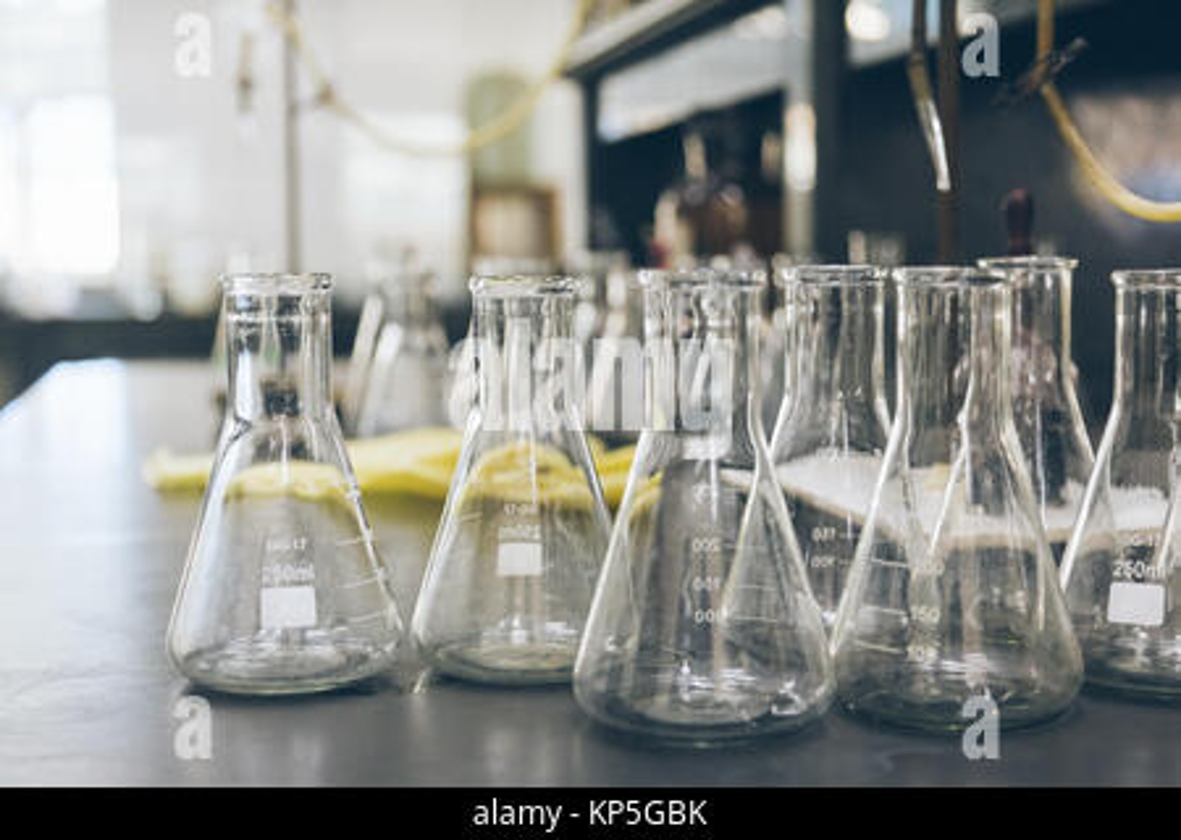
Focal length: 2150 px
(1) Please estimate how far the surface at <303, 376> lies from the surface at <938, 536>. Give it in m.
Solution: 0.228 m
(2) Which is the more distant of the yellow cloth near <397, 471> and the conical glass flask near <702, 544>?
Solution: Looks like the yellow cloth.
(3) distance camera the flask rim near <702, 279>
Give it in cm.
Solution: 67.7 cm.
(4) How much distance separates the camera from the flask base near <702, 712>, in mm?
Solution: About 671 mm.
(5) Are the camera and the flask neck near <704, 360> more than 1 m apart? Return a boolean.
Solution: False
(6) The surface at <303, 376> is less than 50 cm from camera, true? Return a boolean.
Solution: False
